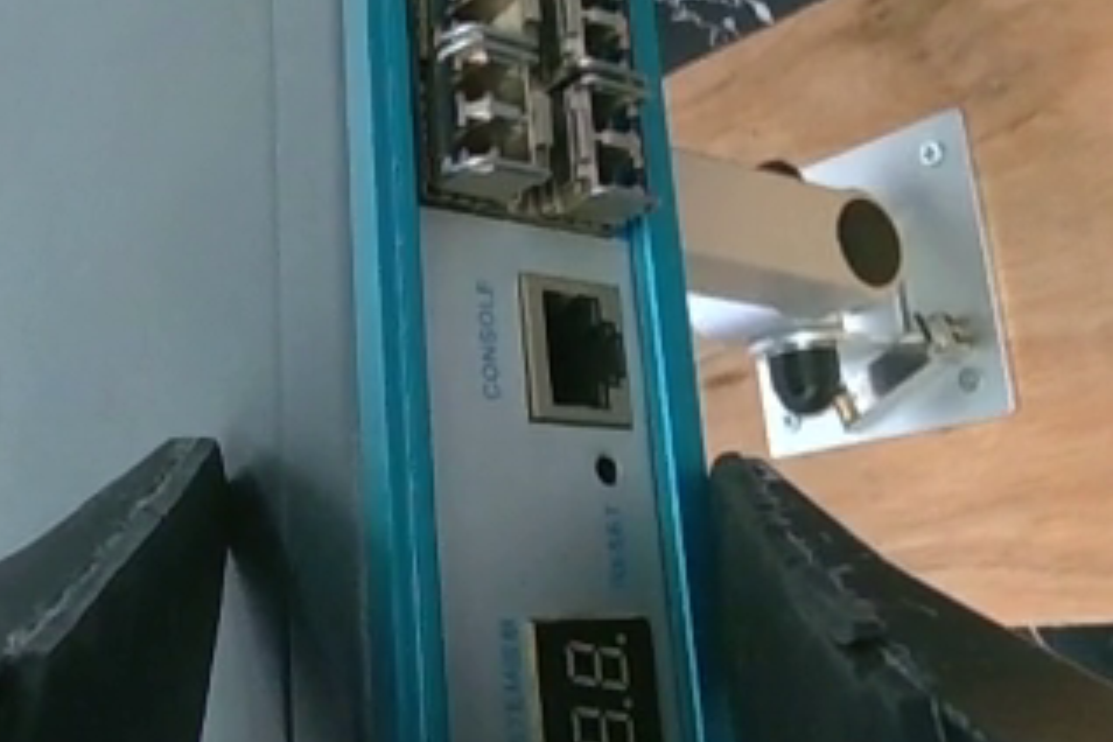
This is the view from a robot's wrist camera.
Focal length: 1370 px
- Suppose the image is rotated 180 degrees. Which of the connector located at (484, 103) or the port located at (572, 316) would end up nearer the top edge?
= the port
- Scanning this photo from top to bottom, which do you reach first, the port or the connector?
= the connector
